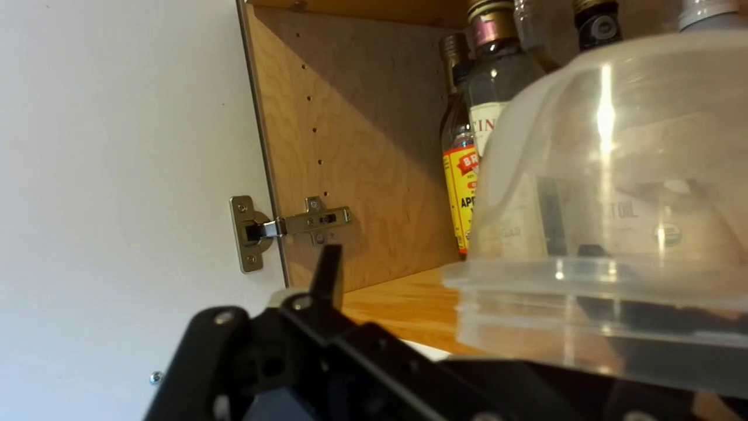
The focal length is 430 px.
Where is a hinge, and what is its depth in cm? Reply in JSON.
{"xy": [255, 230], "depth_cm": 37.3}
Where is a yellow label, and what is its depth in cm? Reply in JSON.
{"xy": [460, 156], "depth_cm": 35.9}
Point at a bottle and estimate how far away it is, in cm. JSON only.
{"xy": [601, 31], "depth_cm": 33.3}
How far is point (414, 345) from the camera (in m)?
0.235
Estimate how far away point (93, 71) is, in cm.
30.7
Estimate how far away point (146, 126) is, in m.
0.324
